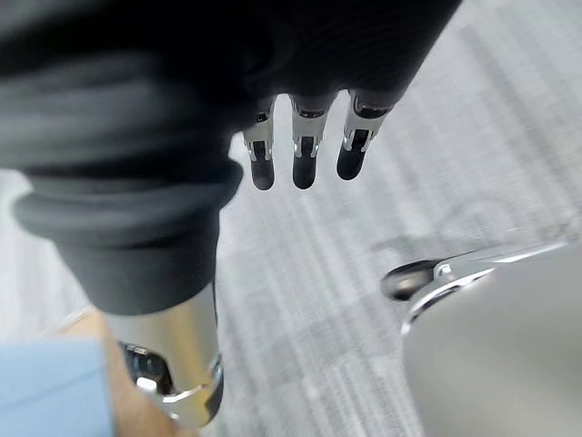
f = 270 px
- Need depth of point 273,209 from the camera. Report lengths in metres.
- Point 273,209 sits about 0.621m away.
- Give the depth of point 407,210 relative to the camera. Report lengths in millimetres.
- It's 522mm away.
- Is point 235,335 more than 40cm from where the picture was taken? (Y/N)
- Y
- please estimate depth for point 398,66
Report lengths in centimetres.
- Its depth is about 6.4cm.
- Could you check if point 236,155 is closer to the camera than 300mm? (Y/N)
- N
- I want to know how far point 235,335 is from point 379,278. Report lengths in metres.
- That's roughly 0.337m.
